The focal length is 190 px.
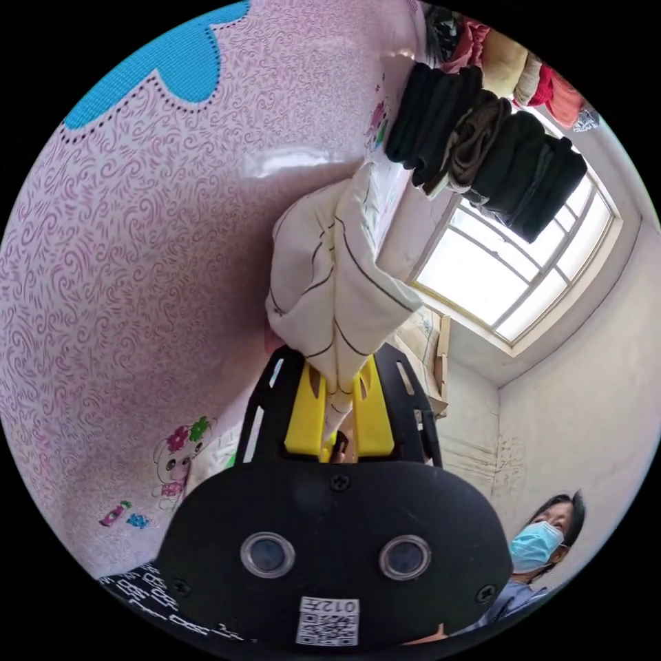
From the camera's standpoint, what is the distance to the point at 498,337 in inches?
78.82

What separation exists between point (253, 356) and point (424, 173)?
44.6 cm

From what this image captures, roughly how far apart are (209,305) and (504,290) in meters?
2.591

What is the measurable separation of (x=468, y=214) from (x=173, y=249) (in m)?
2.156

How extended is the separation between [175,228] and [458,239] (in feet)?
7.230

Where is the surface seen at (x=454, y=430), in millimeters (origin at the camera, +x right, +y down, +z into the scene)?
(1410, 1088, 1835)

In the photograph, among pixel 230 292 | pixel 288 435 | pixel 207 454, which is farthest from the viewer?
pixel 207 454

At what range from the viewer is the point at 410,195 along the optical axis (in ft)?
4.372

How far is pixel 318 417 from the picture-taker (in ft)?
0.239

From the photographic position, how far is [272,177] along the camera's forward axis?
4.29 inches

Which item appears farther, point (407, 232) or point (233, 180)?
point (407, 232)

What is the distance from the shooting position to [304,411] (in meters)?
0.074

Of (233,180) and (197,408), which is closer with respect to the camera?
(233,180)

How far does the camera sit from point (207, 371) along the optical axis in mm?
155

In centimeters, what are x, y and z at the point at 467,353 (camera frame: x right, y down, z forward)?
(178.6, 22.0, 220.6)

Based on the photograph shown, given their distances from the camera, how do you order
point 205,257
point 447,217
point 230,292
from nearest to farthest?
1. point 205,257
2. point 230,292
3. point 447,217

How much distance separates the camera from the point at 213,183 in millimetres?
73

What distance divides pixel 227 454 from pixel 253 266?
30.2cm

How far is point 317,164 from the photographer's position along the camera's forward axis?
0.476 feet

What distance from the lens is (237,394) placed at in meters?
0.236

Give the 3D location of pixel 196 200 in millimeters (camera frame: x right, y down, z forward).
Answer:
(-71, -71, 70)

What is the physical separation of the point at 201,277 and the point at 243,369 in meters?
0.145
